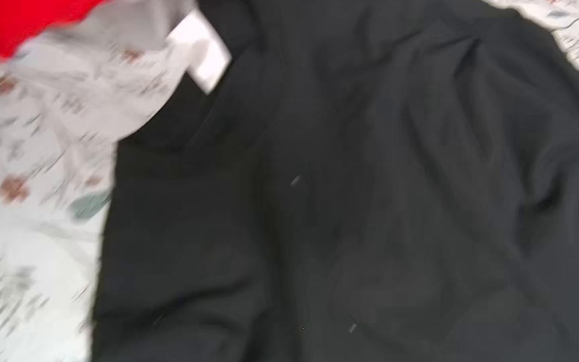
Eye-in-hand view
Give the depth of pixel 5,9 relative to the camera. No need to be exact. That's 0.17 m.
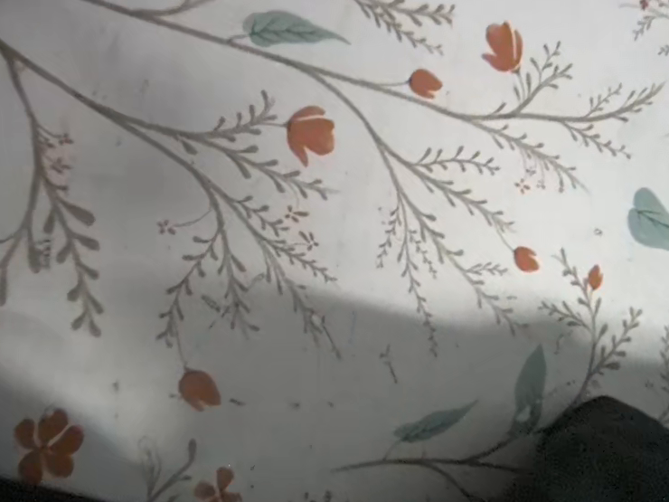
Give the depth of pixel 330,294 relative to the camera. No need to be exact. That's 0.18 m.
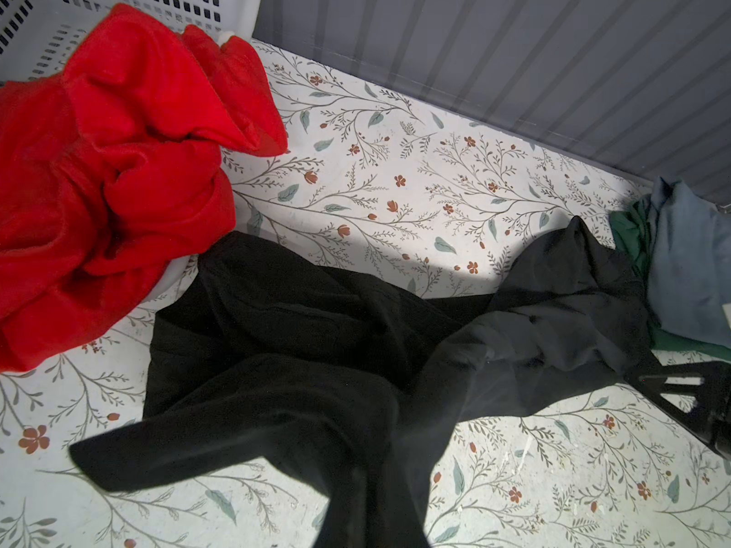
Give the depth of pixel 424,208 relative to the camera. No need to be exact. That's 0.40 m.
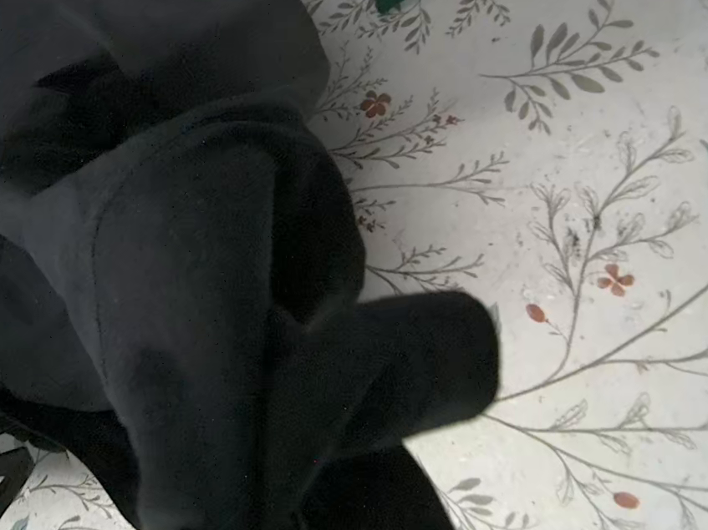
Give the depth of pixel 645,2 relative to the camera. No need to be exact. That's 0.26 m.
